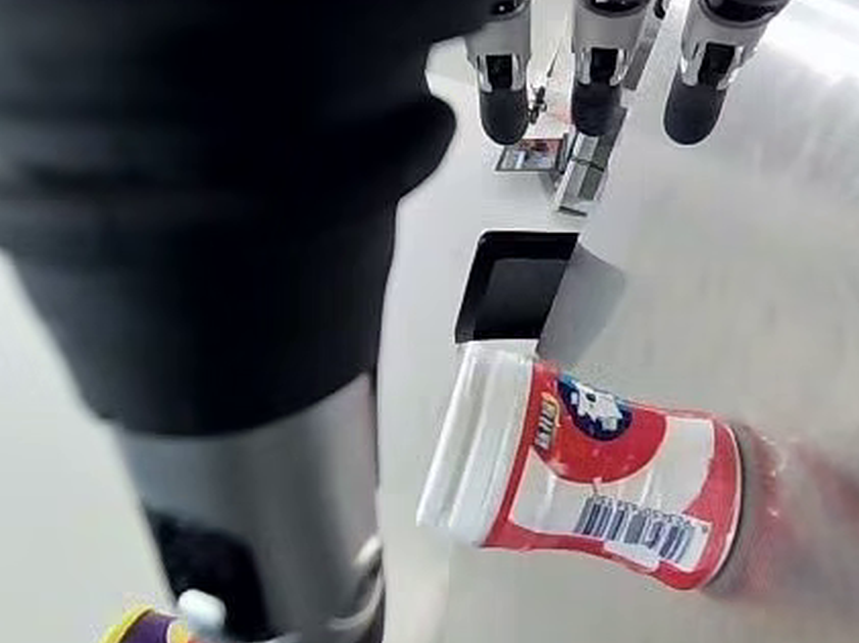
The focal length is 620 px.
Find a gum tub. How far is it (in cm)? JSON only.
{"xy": [594, 480], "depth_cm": 20.6}
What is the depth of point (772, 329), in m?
0.254
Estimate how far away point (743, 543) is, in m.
0.230
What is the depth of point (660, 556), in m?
0.217
